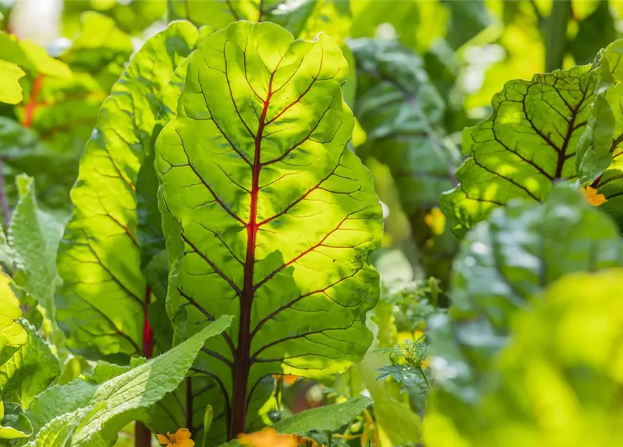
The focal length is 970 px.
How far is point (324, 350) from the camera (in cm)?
61.4
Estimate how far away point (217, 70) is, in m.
0.560
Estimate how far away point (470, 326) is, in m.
0.421
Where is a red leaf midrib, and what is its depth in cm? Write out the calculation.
Location: (247, 289)
Edges: (233, 437), (275, 71)
Size in the image = √((275 - 233)² + (437 - 71)²) = 368 px
Actual size ≈ 23.4 cm
Distance = focal length · actual size / size in the image = 970 · 23.4 / 368 = 61.7 cm
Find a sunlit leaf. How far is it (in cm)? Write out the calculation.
Location: (112, 209)
Edges: (84, 355), (154, 36)
Size in the image = √((154 - 84)² + (355 - 36)²) = 327 px
Actual size ≈ 22.1 cm
Distance = focal length · actual size / size in the image = 970 · 22.1 / 327 = 65.6 cm
